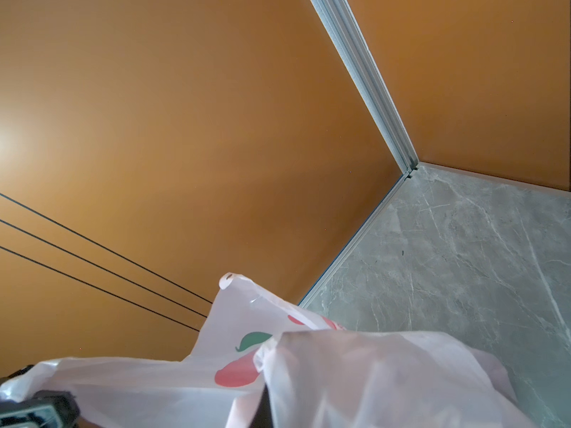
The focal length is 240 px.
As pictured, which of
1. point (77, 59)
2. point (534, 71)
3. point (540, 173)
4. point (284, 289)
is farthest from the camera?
point (284, 289)

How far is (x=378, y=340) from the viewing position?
91mm

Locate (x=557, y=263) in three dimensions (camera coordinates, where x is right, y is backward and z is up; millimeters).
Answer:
(430, -356, -72)

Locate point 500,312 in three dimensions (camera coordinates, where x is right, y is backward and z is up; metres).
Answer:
(0.348, -0.371, -0.149)

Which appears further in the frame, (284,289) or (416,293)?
(284,289)

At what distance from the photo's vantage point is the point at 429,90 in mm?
471

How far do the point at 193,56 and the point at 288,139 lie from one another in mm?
230

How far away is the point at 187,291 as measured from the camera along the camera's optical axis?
22.54 inches

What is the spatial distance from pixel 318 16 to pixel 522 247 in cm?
56.5

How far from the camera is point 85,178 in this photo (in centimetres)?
43.0

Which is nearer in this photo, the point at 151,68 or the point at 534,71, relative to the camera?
the point at 534,71

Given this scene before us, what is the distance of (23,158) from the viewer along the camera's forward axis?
393mm

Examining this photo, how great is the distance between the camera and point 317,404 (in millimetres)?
62

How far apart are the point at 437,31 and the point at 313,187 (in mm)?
367

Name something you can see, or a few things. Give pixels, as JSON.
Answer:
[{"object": "bag", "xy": [335, 370]}]

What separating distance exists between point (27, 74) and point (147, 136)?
0.16 metres

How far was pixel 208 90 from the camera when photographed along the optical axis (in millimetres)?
455

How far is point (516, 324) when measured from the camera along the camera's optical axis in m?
0.35
